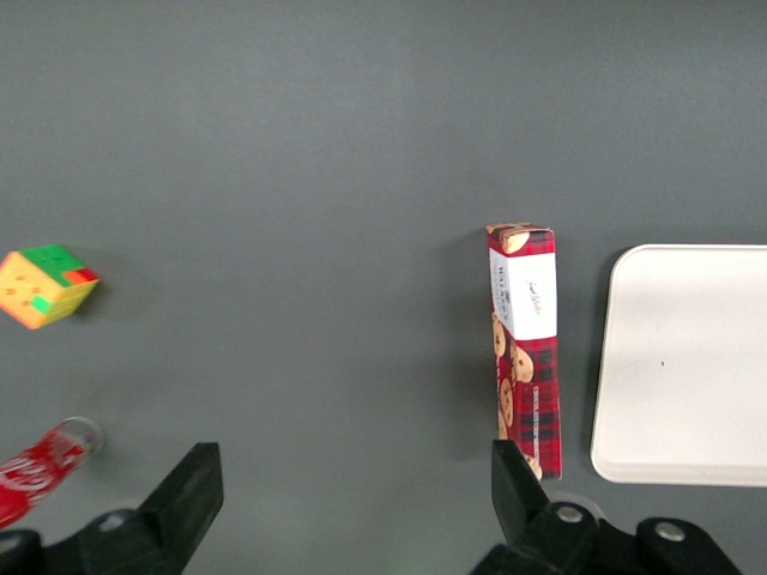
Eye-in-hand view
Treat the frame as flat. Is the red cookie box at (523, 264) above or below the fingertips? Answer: above
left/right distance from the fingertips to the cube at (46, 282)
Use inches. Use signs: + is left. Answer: 12.4
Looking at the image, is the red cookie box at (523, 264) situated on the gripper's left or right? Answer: right
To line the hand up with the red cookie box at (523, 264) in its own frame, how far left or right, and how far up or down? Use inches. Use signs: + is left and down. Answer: -5.0, -1.6
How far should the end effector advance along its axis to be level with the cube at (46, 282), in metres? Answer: 0.290
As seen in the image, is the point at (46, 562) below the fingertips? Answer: yes
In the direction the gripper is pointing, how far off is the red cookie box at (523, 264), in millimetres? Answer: 229
